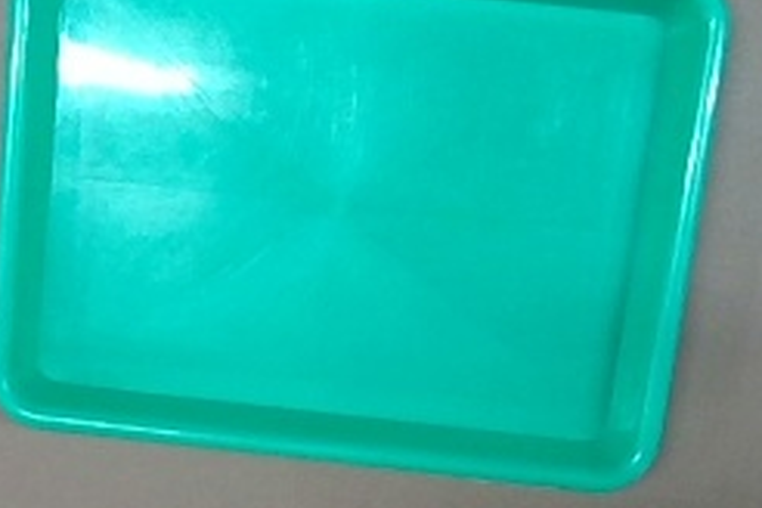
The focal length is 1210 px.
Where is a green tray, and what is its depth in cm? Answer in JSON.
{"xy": [354, 196], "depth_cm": 59.9}
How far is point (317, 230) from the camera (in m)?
0.603
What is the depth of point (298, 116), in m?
0.593
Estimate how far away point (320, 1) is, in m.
0.581
